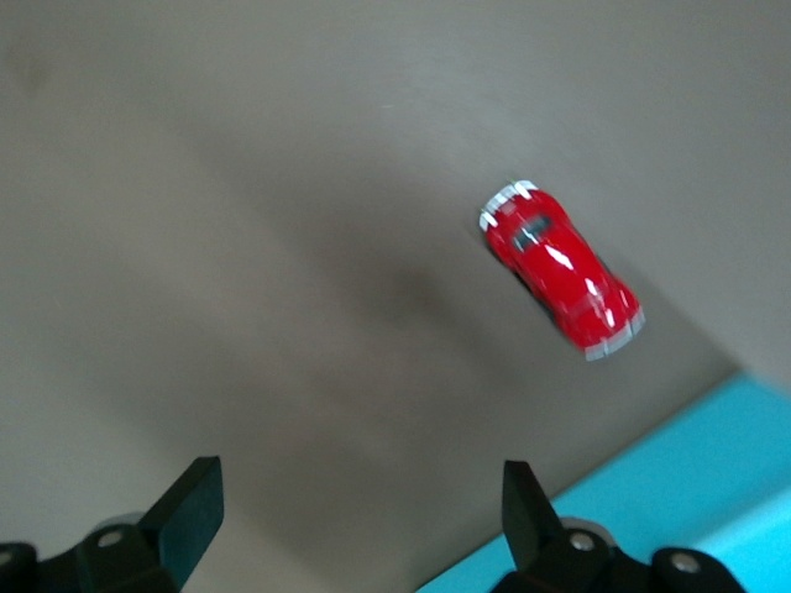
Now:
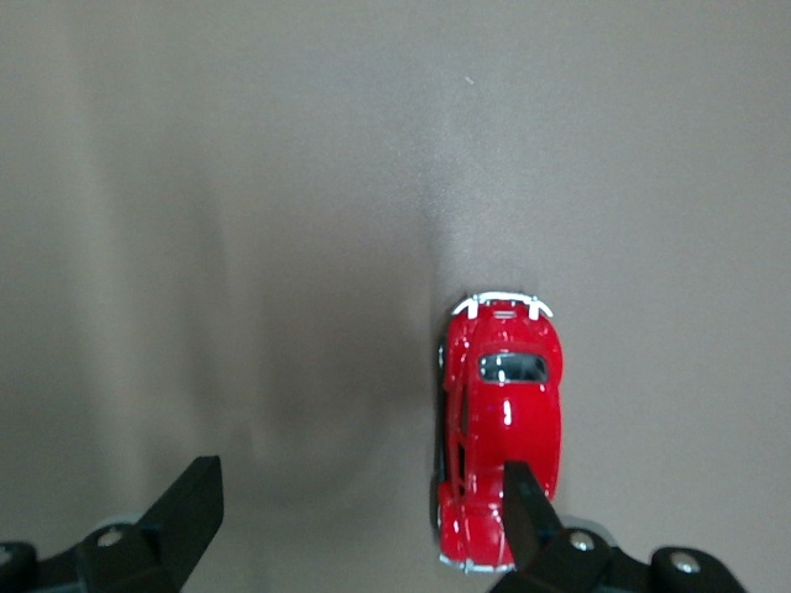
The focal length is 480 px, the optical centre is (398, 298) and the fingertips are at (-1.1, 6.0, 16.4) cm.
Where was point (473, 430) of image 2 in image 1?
[540, 280]
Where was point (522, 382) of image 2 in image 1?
[546, 235]
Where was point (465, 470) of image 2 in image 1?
[554, 304]
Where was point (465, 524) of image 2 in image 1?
[581, 327]
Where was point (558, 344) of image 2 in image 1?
[551, 199]
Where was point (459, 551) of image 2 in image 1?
[592, 340]
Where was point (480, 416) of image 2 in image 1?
[540, 270]
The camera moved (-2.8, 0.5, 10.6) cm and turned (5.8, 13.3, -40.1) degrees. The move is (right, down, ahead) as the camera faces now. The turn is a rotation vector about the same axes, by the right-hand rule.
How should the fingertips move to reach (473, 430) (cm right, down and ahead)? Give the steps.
In image 1: (540, 280)
Lens distortion: small
Corrected for the turn = (540, 280) rotated by (-5.8, -13.3, 40.1) degrees = (397, 381)
Disparity in x = 397 - 473 = -76 px
Pixels from centre = 397 - 398 = -1 px
Depth = (focal length × move right - pixels from centre × move ahead) / disparity = (480 × (-2.8) - (-1) × 10.6) / (-76) = (-1344 - (-10.6)) / (-76) = -1333.4 / (-76) = 17.5 cm
Right of the camera = (x - centre x) × depth / focal length = (473 - 398) × 17.5 / 480 = 2.7 cm
Down from the camera = (y - centre y) × depth / focal length = (430 - 298) × 17.5 / 480 = 4.8 cm
From the fingertips = (right, down, depth) - fingertips = (2.7, 4.8, 17.5) - (-1.1, 6.0, 16.4) = (3.8, -1.2, 1.1) cm
If I closed now, would that point be between the fingertips? maybe
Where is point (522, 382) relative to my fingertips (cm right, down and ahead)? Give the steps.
In image 1: (546, 235)
Lens distortion: small
Corrected for the turn = (546, 235) rotated by (-5.8, -13.3, 40.1) degrees = (428, 351)
Disparity in x = 428 - 522 = -94 px
Pixels from centre = 428 - 398 = 30 px
Depth = (focal length × move right - pixels from centre × move ahead) / disparity = (480 × (-2.8) - 30 × 10.6) / (-94) = (-1344 - 318) / (-94) = -1662 / (-94) = 17.7 cm
Right of the camera = (x - centre x) × depth / focal length = (522 - 398) × 17.7 / 480 = 4.6 cm
Down from the camera = (y - centre y) × depth / focal length = (382 - 298) × 17.7 / 480 = 3.1 cm
From the fingertips = (right, down, depth) - fingertips = (4.6, 3.1, 17.7) - (-1.1, 6.0, 16.4) = (5.7, -2.9, 1.3) cm
If I closed now, would that point be between the fingertips? no
